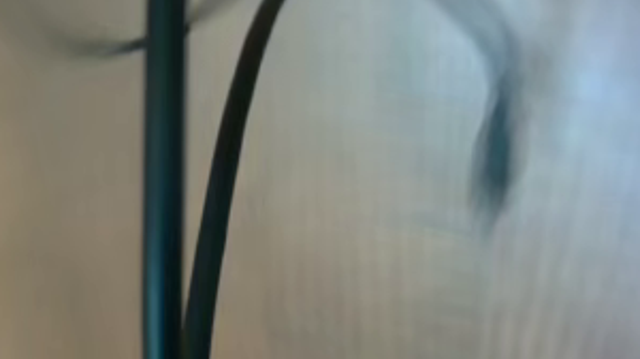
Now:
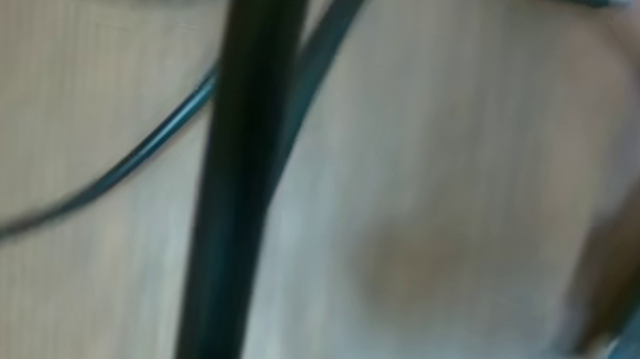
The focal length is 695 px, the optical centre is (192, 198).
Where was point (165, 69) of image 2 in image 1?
out of view
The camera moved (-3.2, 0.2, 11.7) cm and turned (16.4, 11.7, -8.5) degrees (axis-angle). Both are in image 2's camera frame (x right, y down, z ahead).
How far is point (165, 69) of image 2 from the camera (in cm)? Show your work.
Match in image 1: out of view, so can't triangulate
Depth by eye ≈ 20.5 cm
